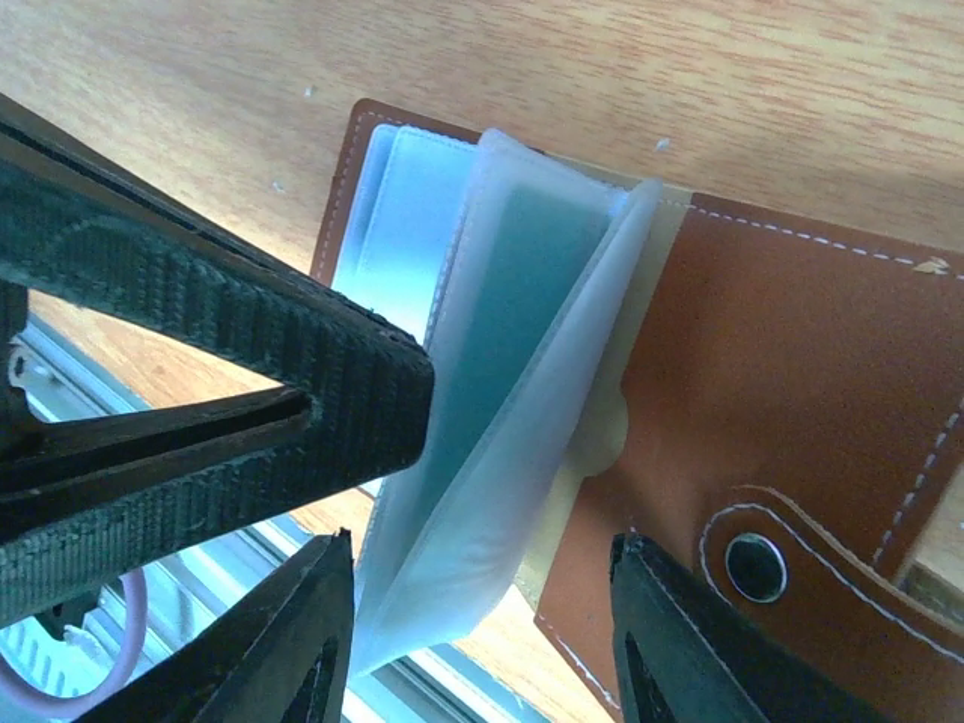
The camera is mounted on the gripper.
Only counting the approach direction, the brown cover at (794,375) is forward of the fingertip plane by 29 mm.
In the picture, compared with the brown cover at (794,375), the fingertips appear lower.
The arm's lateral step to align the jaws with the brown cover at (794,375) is 60 mm right.
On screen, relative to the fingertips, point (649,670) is lower.
